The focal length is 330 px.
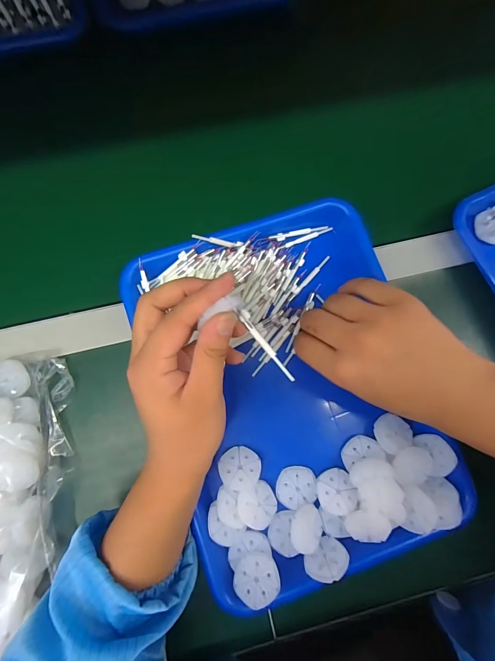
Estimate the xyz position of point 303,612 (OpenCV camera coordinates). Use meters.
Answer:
(0.052, 0.260, 0.300)

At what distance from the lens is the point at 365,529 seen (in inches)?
11.17

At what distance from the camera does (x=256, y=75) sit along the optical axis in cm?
67.7

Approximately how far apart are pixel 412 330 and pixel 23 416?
0.33 meters

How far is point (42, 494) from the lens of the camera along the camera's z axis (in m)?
0.29

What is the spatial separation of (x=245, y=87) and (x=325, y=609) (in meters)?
0.87

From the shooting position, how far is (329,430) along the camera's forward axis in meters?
0.32

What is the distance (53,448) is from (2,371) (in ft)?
0.29

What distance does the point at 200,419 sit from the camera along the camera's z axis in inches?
8.69

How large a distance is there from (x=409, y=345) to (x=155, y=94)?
733 millimetres

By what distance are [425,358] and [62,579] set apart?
293 millimetres

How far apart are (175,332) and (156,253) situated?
0.442ft

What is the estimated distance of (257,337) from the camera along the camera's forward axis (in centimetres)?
22.8

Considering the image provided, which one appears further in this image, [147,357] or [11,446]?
[11,446]

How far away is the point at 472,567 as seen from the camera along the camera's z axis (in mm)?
309

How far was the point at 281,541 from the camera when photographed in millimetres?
298

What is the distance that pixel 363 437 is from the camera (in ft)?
1.02

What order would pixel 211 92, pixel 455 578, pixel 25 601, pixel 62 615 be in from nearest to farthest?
pixel 62 615, pixel 25 601, pixel 455 578, pixel 211 92

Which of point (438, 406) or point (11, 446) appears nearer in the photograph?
point (438, 406)

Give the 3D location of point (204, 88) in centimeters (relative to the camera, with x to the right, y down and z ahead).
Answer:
(-8.9, -50.5, 68.0)

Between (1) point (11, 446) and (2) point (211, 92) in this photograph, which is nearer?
(1) point (11, 446)

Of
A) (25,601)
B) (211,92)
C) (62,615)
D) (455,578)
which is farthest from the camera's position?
(211,92)

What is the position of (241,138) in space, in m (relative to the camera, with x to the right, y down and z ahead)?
(-0.013, -0.444, 0.756)
